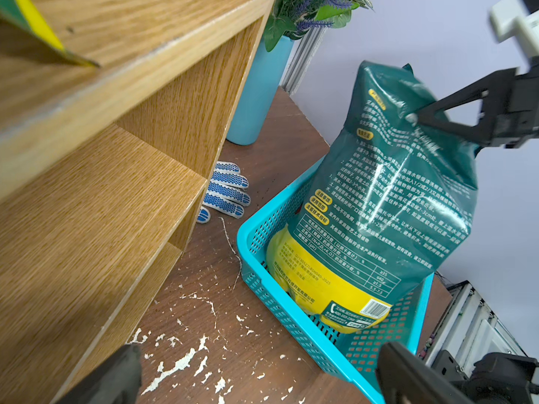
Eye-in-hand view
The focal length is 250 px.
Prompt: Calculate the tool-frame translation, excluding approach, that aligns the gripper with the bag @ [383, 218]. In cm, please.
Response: The sideways and vertical offset from the gripper's axis to the bag @ [383, 218] is 15.3 cm to the right and 5.1 cm down.

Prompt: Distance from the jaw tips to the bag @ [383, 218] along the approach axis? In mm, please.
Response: The bag @ [383, 218]: 202 mm.

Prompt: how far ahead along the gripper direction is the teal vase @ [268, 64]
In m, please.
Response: Around 0.425 m to go.

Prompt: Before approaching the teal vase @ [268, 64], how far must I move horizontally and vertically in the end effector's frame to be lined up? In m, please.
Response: It's 0.024 m to the right and 0.108 m up in the gripper's frame.

